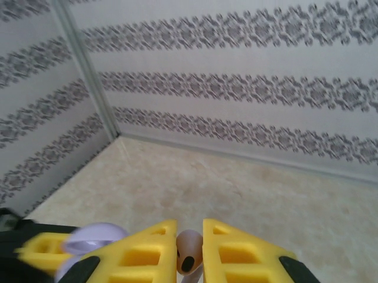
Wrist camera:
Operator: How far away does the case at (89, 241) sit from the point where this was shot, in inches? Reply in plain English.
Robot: Seen from the camera, the case at (89, 241) lies at a depth of 6.0 in.
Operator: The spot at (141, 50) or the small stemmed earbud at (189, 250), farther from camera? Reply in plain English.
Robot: Comparing the spot at (141, 50) with the small stemmed earbud at (189, 250), the object at greater depth is the spot at (141, 50).
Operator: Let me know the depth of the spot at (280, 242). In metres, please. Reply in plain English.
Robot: Measured from the camera, the spot at (280, 242) is 0.457 m away.
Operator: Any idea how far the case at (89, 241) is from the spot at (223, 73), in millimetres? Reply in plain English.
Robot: The distance of the case at (89, 241) from the spot at (223, 73) is about 505 mm.
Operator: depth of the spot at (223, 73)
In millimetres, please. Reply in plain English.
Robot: In camera coordinates, the spot at (223, 73) has a depth of 572 mm.
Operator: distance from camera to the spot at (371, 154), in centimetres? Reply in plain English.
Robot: In this image, the depth of the spot at (371, 154) is roughly 51.2 cm.
